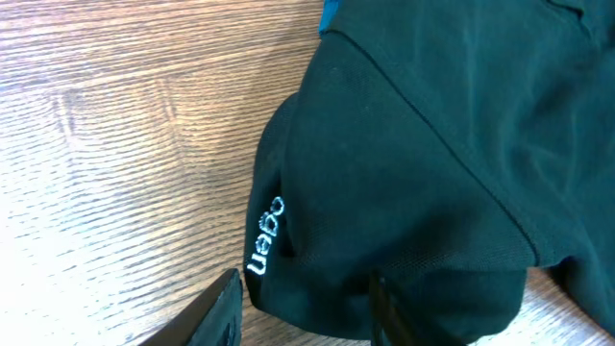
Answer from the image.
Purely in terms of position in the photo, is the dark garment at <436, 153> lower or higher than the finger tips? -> higher
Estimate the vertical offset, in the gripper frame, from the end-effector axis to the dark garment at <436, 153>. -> up by 2.8 cm
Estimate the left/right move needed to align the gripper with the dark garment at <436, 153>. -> right by 4.9 cm
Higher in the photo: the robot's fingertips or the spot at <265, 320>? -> the robot's fingertips
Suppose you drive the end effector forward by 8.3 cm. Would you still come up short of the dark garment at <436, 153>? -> no
